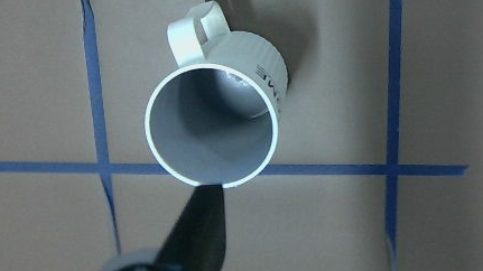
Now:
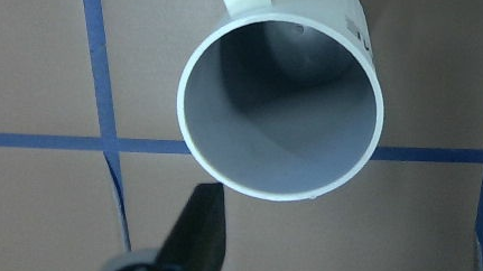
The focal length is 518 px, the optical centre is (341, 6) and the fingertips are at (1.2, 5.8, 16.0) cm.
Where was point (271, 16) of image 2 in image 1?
[207, 63]
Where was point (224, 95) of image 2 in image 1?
[181, 121]
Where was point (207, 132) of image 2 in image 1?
[168, 147]
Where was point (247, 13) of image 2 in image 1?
[188, 64]
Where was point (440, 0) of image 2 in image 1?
[340, 54]
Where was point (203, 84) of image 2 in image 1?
[164, 113]
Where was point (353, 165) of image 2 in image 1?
[260, 164]
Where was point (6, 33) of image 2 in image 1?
[30, 86]
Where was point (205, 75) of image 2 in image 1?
[170, 107]
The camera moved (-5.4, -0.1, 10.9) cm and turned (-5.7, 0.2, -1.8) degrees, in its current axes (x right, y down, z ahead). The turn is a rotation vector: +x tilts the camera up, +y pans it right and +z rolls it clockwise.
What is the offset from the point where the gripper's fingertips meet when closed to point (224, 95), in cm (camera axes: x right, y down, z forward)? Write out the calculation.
In image 1: (181, 121)
Lens distortion: small
Corrected for the turn = (181, 121) rotated by (5.7, -0.2, 1.8) degrees = (179, 63)
Parallax in x = 179 − 224 = -45 px
Pixels from centre = 179 − 341 = -162 px
Depth = (focal length × move right − pixels from centre × move ahead) ÷ parallax = (518 × (-5.4) − (-162) × 10.9) ÷ (-45) = (-2797.2 − (-1765.8)) ÷ (-45) = -1031.4 ÷ (-45) = 22.9 cm
Right of the camera = (x − centre x) × depth ÷ focal length = (224 − 341) × 22.9 ÷ 518 = -5.2 cm
Down from the camera = (y − centre y) × depth ÷ focal length = (95 − 6) × 22.9 ÷ 518 = 3.9 cm
Offset = (right, down, depth) − fingertips = (-5.2, 3.9, 22.9) − (1.2, 5.8, 16.0) = (-6.4, -1.9, 6.9) cm
If I closed now, would that point be between the fingertips? no
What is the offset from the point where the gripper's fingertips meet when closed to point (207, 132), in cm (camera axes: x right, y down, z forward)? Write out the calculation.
In image 1: (168, 147)
Lens distortion: small
Corrected for the turn = (168, 147) rotated by (5.7, -0.2, 1.8) degrees = (166, 88)
Parallax in y = 88 − 132 = -44 px
Pixels from centre = 88 − 6 = 82 px
Depth = (focal length × move down − pixels from centre × move ahead) ÷ parallax = (518 × (-0.1) − 82 × 10.9) ÷ (-44) = (-51.8 − 893.8) ÷ (-44) = -945.6 ÷ (-44) = 21.5 cm
Right of the camera = (x − centre x) × depth ÷ focal length = (207 − 341) × 21.5 ÷ 518 = -5.6 cm
Down from the camera = (y − centre y) × depth ÷ focal length = (132 − 6) × 21.5 ÷ 518 = 5.2 cm
Offset = (right, down, depth) − fingertips = (-5.6, 5.2, 21.5) − (1.2, 5.8, 16.0) = (-6.8, -0.6, 5.5) cm
If I closed now, would that point be between the fingertips? no
